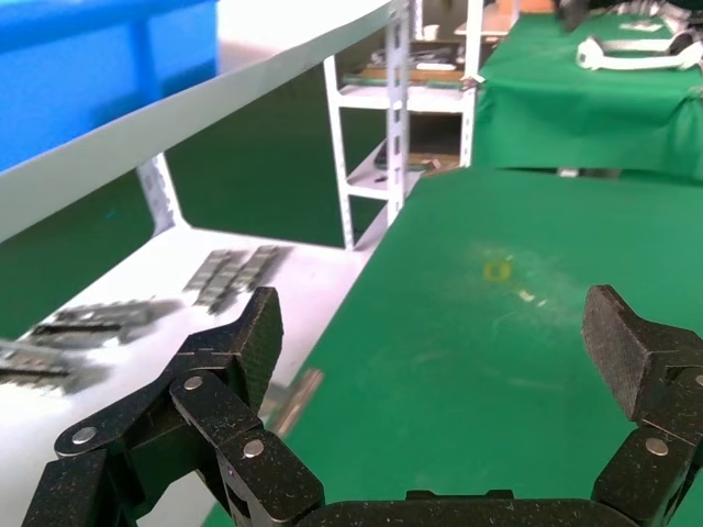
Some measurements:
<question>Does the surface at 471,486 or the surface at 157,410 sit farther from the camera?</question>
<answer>Between the surface at 157,410 and the surface at 471,486, the one that lies farther from the camera is the surface at 471,486.</answer>
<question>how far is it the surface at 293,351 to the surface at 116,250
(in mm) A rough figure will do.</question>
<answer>The Euclidean distance from the surface at 293,351 to the surface at 116,250 measures 1980 mm.</answer>
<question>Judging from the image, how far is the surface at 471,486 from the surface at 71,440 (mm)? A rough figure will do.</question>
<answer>The real-world distance between the surface at 471,486 and the surface at 71,440 is approximately 302 mm.</answer>
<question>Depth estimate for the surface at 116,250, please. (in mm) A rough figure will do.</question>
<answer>From the viewpoint of this photo, the surface at 116,250 is 2315 mm away.</answer>
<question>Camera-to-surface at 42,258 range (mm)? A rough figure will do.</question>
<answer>The z-distance from the camera to the surface at 42,258 is 2295 mm.</answer>
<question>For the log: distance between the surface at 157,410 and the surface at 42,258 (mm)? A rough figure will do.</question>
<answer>The real-world distance between the surface at 157,410 and the surface at 42,258 is approximately 2571 mm.</answer>
